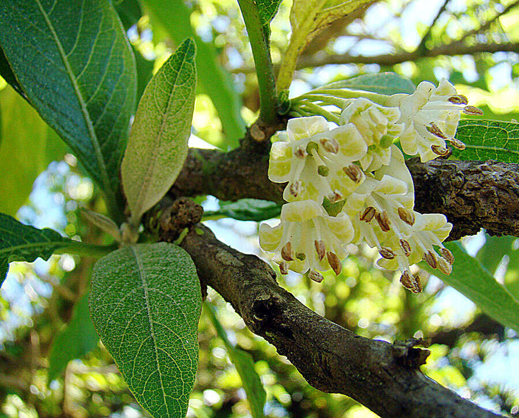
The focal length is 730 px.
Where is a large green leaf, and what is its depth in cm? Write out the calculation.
Pixel: (161, 132)
Edge pixels: (133, 222), (188, 39)
Apparent span = √((188 - 133)² + (222 - 39)²) = 191 px
True span ≈ 4.2 cm
Distance from the camera = focal length × true span / apparent span = 730 × 4.2 / 191 = 16.1 cm
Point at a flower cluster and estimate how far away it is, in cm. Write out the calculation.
Pixel: (363, 183)
Edge pixels: (280, 266), (455, 91)
Apparent span = √((455 - 280)² + (266 - 91)²) = 247 px
True span ≈ 4.6 cm
Distance from the camera = focal length × true span / apparent span = 730 × 4.6 / 247 = 13.6 cm
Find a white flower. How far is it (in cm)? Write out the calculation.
Pixel: (316, 159)
Edge pixels: (269, 163), (364, 154)
Apparent span = √((364 - 269)² + (163 - 154)²) = 95 px
True span ≈ 1.7 cm
Distance from the camera = focal length × true span / apparent span = 730 × 1.7 / 95 = 13.1 cm
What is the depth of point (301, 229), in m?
0.140
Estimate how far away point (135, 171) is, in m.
0.170
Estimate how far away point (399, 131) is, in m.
0.133
